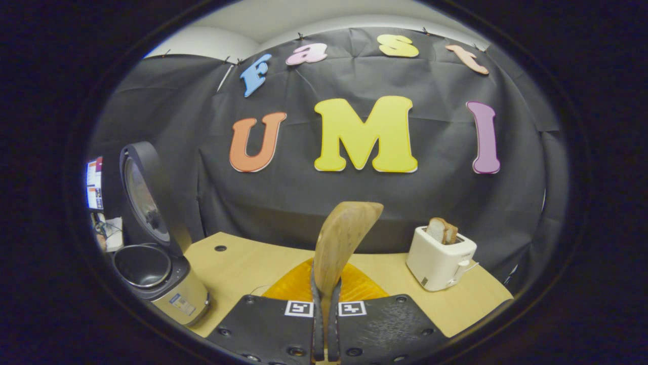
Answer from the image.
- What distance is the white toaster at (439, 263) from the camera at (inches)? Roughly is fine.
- 12 in
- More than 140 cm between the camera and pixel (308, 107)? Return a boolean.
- false
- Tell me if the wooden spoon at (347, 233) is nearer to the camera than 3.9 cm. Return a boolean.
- false
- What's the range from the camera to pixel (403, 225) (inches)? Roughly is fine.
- 21 in
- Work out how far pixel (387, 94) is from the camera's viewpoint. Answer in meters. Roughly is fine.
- 0.46 m
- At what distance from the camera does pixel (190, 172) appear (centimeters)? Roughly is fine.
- 72 cm
